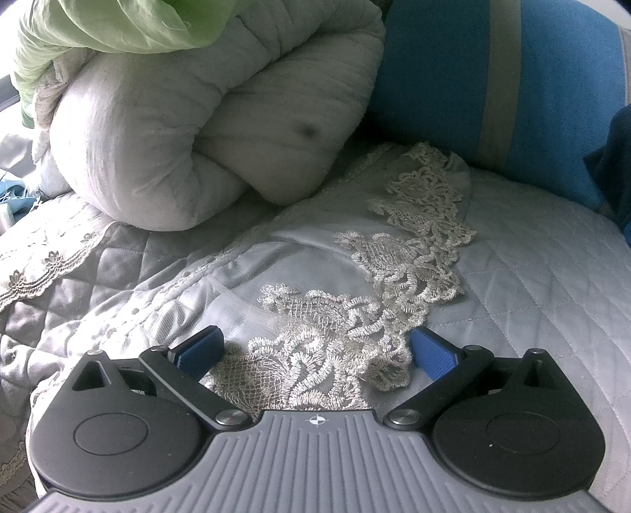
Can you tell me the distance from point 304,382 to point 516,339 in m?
0.117

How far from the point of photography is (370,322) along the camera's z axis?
0.146m

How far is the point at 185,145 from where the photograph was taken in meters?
0.197

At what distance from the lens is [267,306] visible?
0.159 metres

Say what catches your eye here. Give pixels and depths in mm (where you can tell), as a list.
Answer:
- light green cloth (98,28)
- pale lace-trimmed cloth (355,308)
- rolled white duvet (189,130): 190 mm
- quilted bed cover (532,276): 170 mm

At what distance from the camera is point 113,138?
0.516 feet

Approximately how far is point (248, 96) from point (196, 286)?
0.536 feet

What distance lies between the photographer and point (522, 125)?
0.236 m

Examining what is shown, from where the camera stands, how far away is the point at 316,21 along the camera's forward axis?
0.218m

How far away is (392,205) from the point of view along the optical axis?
9.25 inches

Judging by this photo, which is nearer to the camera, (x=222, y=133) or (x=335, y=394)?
(x=335, y=394)

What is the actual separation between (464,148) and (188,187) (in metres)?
0.298

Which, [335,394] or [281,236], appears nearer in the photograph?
[335,394]

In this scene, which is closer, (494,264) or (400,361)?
(400,361)

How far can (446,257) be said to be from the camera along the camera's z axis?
0.186m

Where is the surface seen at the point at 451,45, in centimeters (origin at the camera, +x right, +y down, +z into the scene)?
(15.4, -24.6, 23.4)

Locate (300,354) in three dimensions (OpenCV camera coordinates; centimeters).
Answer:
(-0.8, 4.4, 13.3)

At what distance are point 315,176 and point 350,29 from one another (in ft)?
0.612
